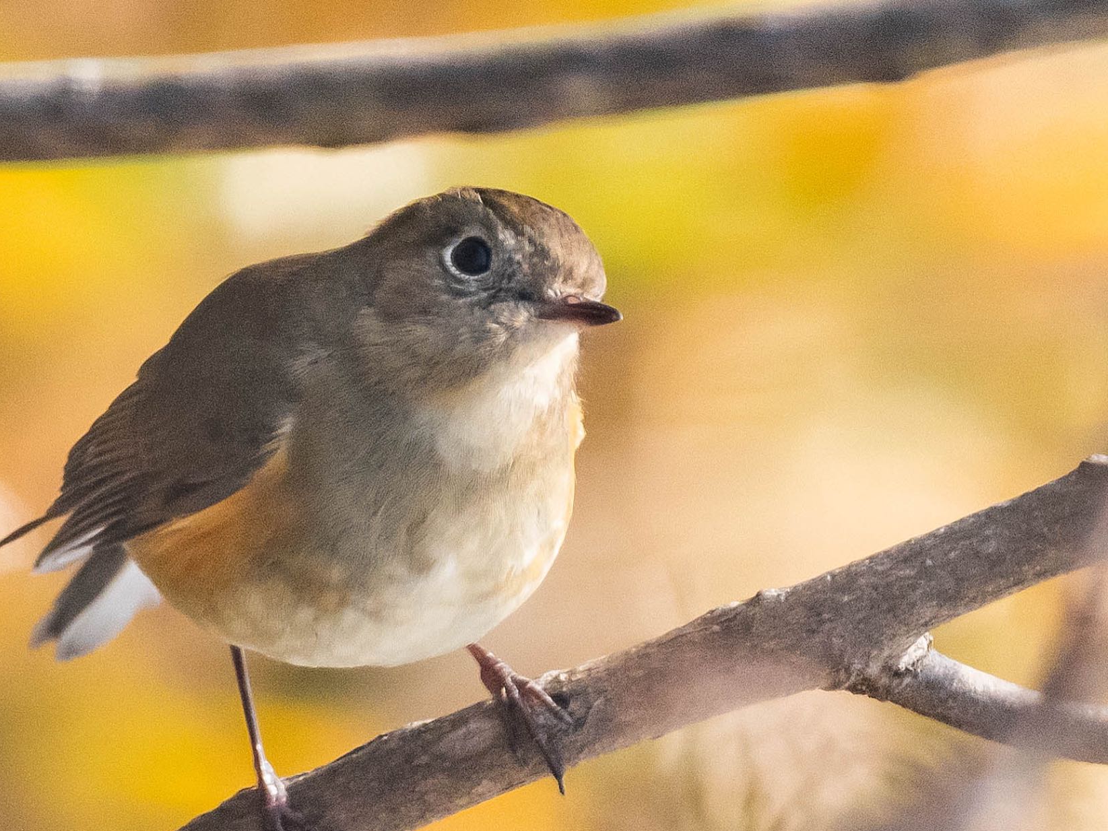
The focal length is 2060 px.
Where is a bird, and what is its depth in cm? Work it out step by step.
Location: (347, 462)
Opposite edges: (60, 655), (584, 236)
Apparent size = √((584 − 60)² + (655 − 236)²) = 671 px
True size ≈ 9.7 cm
Depth = focal length × true size ÷ apparent size = 2060 × 9.7 ÷ 671 = 29.8 cm
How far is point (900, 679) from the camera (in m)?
0.278
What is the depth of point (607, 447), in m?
0.413
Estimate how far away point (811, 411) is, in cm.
41.3
